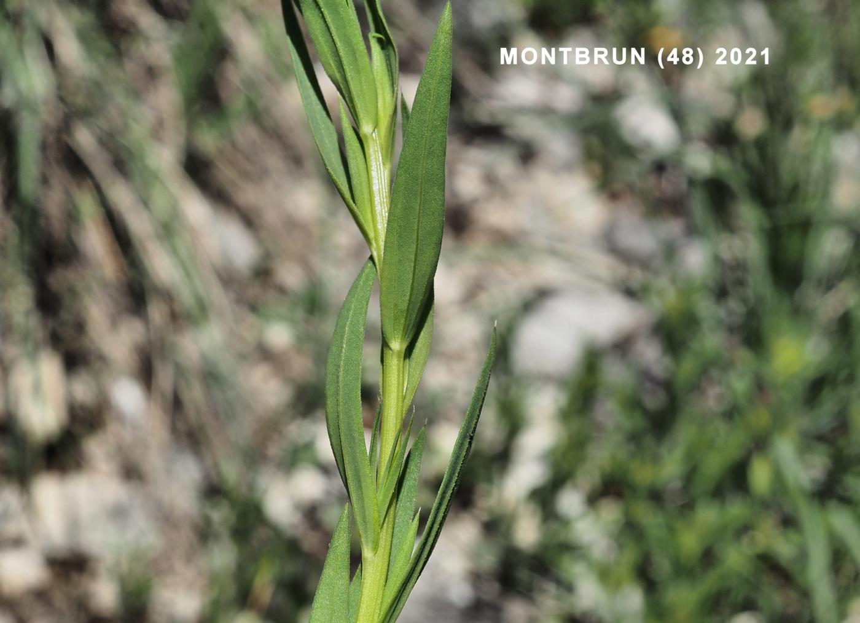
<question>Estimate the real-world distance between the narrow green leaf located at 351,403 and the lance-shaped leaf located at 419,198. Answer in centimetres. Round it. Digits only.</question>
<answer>2</answer>
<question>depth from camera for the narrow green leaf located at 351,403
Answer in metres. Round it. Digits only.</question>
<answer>0.12</answer>
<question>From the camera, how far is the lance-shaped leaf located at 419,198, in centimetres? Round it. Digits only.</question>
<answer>12</answer>
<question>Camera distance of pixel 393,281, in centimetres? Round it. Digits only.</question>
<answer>12</answer>
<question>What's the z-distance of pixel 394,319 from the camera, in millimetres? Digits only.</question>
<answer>119</answer>
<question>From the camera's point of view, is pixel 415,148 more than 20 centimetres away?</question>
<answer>no</answer>
